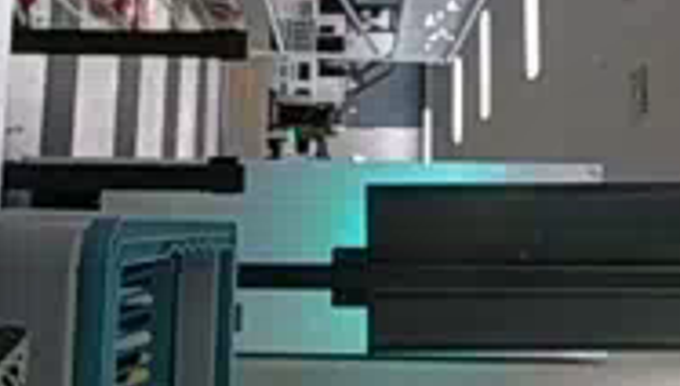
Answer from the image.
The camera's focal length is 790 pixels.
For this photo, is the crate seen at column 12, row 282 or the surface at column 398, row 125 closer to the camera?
The crate seen at column 12, row 282 is closer to the camera.
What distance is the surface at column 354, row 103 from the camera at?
About 20.0 ft from the camera.
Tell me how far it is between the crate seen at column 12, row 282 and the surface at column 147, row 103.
It's about 13.1 ft.
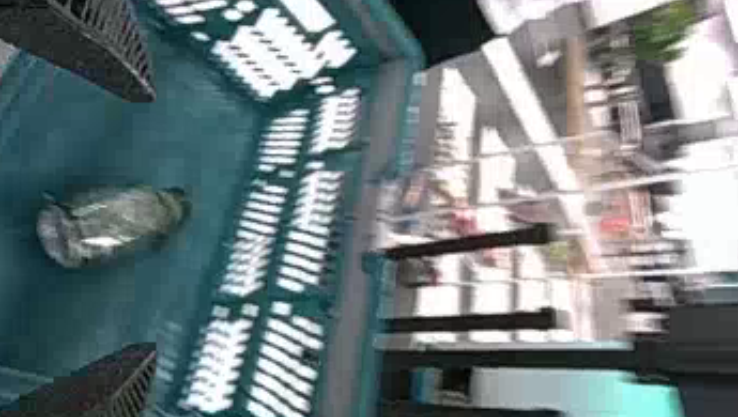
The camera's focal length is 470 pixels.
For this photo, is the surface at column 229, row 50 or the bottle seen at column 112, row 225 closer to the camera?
The bottle seen at column 112, row 225 is closer to the camera.
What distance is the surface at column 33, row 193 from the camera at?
About 1.3 ft from the camera.
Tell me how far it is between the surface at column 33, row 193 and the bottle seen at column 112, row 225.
It's about 0.3 ft.
